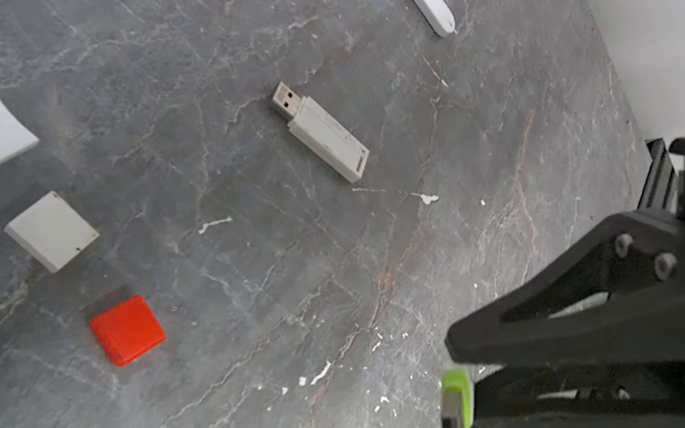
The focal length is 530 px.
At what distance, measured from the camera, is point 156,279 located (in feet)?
0.678

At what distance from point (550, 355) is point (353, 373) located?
0.441ft

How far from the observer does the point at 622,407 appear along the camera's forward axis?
12.6 cm

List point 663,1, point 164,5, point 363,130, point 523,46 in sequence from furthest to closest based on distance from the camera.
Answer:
1. point 663,1
2. point 523,46
3. point 363,130
4. point 164,5

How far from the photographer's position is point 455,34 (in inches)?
14.97

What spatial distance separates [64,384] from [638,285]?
7.04 inches

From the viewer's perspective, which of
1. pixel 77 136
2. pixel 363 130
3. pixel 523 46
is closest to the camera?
pixel 77 136

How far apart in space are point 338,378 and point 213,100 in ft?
0.407

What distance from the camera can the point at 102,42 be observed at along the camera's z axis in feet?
0.727

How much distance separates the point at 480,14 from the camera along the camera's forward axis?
41.0 cm

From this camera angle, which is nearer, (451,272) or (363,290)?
(363,290)

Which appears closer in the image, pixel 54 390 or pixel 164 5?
pixel 54 390

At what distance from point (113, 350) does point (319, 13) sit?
0.623ft

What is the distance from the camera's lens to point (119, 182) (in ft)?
0.688

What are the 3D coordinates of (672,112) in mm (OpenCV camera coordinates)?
(423, -123, 628)

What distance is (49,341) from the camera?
18.2 centimetres

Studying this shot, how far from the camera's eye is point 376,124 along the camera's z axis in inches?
11.94

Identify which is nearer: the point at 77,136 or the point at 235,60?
the point at 77,136

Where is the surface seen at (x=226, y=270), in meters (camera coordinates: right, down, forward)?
(-0.044, 0.022, 0.224)

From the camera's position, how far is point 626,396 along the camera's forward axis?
0.424 ft

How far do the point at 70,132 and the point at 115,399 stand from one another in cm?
8.5

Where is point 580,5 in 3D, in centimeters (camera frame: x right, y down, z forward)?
(26.2, -21.2, 56.5)

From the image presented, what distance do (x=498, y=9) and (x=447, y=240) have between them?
0.702ft
